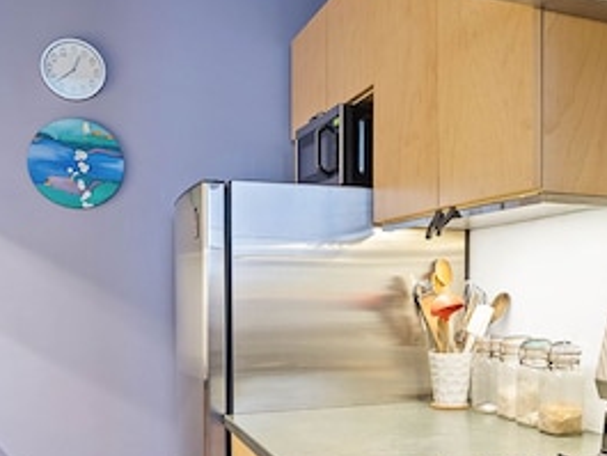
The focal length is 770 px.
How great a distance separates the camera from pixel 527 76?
1.38 meters

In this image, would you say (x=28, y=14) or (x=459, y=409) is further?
(x=28, y=14)

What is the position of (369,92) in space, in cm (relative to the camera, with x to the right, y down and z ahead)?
(19, -38, 218)

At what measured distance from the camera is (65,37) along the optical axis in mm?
2876

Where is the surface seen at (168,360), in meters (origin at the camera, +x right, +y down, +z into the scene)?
(-0.48, 0.49, 2.87)

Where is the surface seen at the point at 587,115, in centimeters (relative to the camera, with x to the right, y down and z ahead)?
(53, -21, 138)

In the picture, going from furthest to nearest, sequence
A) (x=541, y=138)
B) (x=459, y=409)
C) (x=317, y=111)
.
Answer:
1. (x=317, y=111)
2. (x=459, y=409)
3. (x=541, y=138)

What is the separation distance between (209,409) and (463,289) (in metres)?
0.79

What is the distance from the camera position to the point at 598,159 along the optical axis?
1.39 meters

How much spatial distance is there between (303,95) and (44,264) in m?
1.07

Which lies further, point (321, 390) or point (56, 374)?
point (56, 374)

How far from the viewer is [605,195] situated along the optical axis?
1402 millimetres

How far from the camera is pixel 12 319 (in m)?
2.77

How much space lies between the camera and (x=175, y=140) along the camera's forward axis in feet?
9.65

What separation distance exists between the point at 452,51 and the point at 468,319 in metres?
0.78

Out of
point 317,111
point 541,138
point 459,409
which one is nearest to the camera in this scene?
point 541,138

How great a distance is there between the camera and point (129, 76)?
2.92 meters

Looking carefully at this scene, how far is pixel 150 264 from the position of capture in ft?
9.44

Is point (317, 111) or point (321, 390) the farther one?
point (317, 111)

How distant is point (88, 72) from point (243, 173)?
0.63 meters

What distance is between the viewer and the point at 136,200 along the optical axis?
2.89 metres

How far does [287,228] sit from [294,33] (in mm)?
1212

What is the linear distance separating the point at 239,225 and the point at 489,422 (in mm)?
842
